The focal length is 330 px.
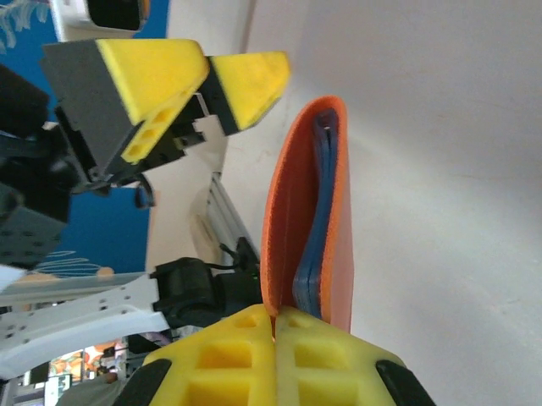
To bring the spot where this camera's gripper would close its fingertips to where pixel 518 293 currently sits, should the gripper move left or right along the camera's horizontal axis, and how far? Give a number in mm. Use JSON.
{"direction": "right", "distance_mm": 144}

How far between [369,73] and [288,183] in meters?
0.248

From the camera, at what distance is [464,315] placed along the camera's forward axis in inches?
8.70

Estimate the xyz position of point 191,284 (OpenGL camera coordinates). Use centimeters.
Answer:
(-10.0, -10.5, -42.9)

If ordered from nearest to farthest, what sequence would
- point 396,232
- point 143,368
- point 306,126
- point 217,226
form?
1. point 143,368
2. point 306,126
3. point 396,232
4. point 217,226

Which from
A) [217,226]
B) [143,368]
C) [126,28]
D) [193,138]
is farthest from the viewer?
[217,226]

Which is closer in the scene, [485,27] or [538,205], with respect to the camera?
[538,205]

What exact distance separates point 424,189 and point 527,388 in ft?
0.443

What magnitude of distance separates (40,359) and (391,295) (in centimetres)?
40.4

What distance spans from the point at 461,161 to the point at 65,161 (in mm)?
277

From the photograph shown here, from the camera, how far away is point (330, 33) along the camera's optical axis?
0.359 m

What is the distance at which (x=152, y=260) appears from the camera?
0.788 m

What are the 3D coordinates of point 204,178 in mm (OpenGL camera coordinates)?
(-142, 55, -727)

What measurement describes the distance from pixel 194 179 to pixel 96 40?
600 millimetres

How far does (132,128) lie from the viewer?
0.135 m

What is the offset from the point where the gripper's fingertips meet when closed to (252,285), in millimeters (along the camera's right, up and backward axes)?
(-25, -85, -384)

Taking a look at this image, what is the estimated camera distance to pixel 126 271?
0.744 metres

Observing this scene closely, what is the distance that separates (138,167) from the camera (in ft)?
0.613

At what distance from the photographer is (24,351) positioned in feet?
1.224

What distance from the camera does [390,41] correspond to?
0.923ft

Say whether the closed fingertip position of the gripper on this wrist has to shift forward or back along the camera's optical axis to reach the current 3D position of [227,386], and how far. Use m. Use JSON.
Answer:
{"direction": "back", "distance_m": 0.034}

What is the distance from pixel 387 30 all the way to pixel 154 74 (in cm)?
23.3

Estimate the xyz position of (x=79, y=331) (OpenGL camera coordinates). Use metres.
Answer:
(-0.223, -0.151, -0.387)

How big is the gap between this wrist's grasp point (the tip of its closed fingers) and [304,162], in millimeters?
50

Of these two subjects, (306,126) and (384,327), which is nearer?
(306,126)

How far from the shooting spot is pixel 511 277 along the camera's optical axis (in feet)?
0.642

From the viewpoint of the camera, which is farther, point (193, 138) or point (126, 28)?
point (193, 138)
